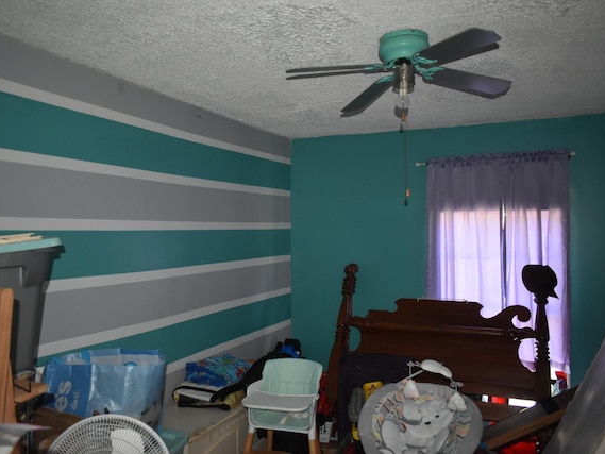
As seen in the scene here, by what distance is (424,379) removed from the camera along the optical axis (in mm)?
3157

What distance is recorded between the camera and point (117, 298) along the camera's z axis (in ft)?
7.70

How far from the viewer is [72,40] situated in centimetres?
185

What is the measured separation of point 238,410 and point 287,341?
1.12 metres

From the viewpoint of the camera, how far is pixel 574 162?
3.24m

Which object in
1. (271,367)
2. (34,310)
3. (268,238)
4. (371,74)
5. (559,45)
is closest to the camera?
(34,310)

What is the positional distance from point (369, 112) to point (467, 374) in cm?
200

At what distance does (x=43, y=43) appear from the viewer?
188cm

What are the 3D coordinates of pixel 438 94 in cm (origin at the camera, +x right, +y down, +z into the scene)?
(82, -81, 268)

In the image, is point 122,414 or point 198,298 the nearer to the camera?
point 122,414

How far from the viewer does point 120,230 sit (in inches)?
93.6

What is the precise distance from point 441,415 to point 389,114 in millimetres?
2043

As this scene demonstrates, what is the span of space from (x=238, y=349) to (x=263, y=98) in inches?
73.6

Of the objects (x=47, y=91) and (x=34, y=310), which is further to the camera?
(x=47, y=91)

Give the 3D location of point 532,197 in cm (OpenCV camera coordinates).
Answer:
(169, -22, 327)

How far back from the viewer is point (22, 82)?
6.18ft

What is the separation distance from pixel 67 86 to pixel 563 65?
2419 mm

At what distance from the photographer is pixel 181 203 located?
111 inches

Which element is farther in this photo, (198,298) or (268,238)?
(268,238)

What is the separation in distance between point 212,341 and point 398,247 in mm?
1711

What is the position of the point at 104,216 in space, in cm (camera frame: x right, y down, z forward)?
(-104, -6, 228)

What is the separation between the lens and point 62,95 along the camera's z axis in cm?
206

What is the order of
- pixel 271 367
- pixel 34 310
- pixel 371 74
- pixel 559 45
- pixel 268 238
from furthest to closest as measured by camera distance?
pixel 268 238
pixel 271 367
pixel 371 74
pixel 559 45
pixel 34 310
